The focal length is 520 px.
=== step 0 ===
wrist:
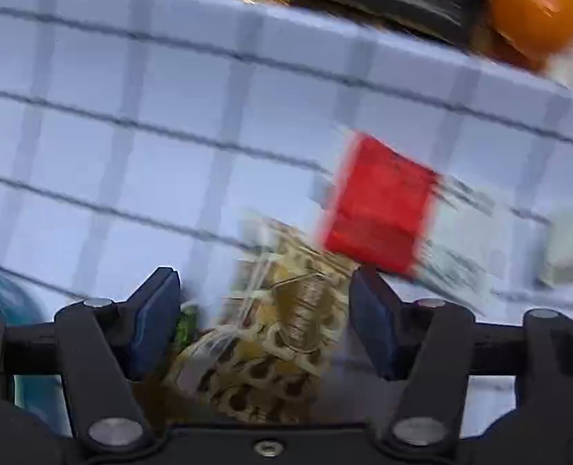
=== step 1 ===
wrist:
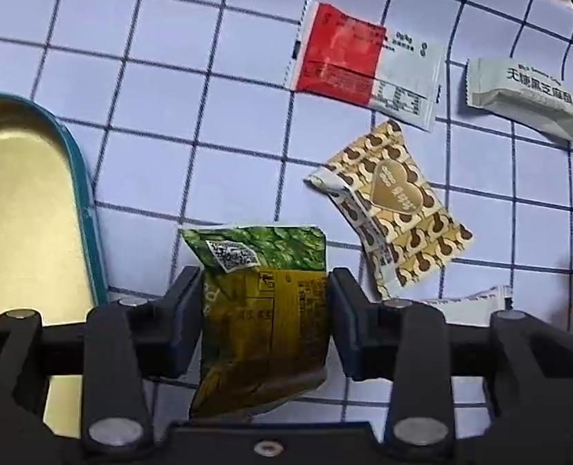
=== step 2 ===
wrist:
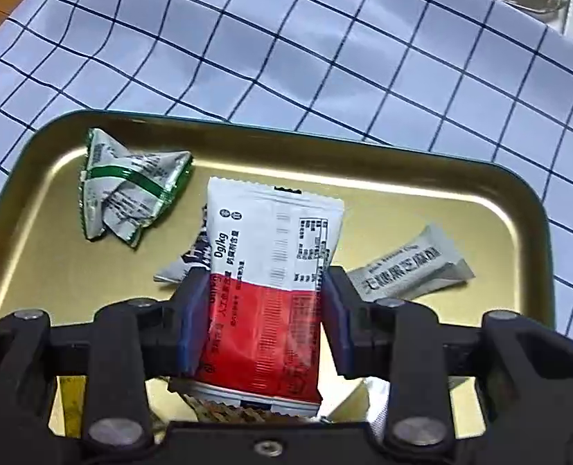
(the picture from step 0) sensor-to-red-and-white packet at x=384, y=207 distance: 7.1 inches.
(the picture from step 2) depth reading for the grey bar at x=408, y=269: 10.2 inches.
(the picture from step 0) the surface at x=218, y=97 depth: 7.3 inches.
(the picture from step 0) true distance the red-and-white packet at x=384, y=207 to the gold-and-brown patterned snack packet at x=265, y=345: 2.6 inches.
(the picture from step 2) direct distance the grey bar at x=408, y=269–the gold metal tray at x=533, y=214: 3.2 inches.
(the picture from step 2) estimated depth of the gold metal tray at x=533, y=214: 10.5 inches.
